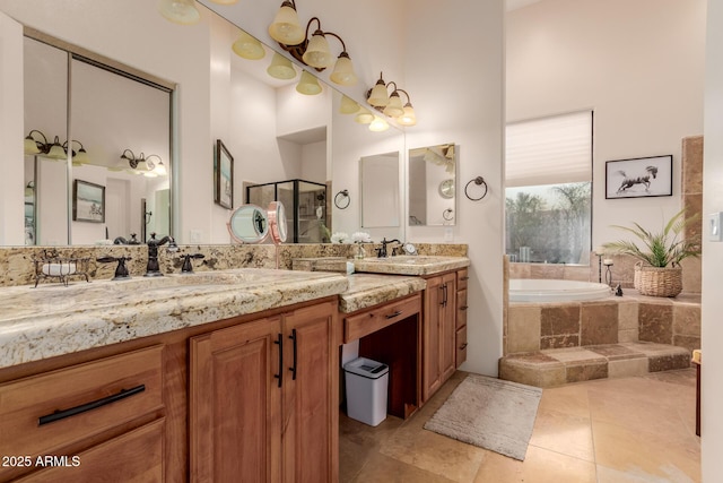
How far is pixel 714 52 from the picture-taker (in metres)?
1.21

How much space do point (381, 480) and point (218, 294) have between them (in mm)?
1241

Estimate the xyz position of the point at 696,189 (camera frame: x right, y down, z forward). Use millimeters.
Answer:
(3258, -505, 3217)

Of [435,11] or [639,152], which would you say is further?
[639,152]

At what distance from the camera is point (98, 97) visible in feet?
3.87

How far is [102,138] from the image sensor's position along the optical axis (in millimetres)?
1187

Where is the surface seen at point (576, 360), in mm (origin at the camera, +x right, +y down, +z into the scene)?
(1636, 902, 2514)

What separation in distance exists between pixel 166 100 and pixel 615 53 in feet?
14.5

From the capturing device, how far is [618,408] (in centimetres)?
208

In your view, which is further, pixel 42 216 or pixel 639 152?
pixel 639 152

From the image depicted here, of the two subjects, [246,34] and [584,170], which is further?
[584,170]

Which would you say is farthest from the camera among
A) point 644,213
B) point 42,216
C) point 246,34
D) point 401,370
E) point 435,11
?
point 644,213

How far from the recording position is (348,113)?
8.23ft

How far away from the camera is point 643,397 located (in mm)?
2219

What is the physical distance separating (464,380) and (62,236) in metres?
2.55

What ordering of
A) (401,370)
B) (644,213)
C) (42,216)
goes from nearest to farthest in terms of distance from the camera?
(42,216)
(401,370)
(644,213)

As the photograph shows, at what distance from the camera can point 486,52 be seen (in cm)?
269

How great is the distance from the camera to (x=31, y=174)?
101 cm

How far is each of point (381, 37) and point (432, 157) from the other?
1.09 metres

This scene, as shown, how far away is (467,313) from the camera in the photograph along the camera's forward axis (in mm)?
2734

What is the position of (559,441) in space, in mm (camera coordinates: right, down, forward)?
(1055, 1064, 1760)

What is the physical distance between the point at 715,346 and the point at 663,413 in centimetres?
120

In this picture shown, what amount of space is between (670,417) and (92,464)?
9.06ft
